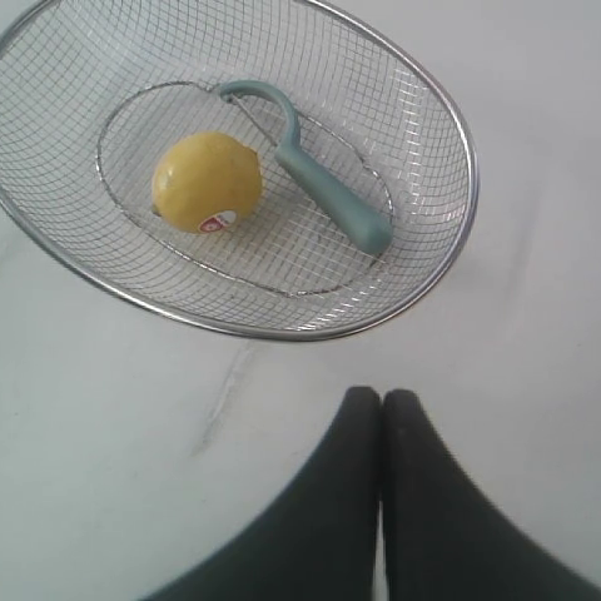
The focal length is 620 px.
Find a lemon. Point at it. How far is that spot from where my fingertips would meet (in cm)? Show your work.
Where the fingertips would meet: pixel (389, 445), depth ≈ 12.0 cm
Lemon: pixel (205, 180), depth ≈ 35.8 cm
Forward = object depth - fingertip depth = 35.8 - 12.0 = 23.8 cm
Right of the fingertips ≈ -10.3 cm
Down from the fingertips ≈ -8.6 cm
Total distance = sqrt(forward^2 + right^2 + down^2) = sqrt(23.8^2 + (-10.3)^2 + (-8.6)^2) = 27.3 cm
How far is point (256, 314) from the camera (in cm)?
38.7
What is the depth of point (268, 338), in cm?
31.7
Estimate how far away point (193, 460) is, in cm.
35.9
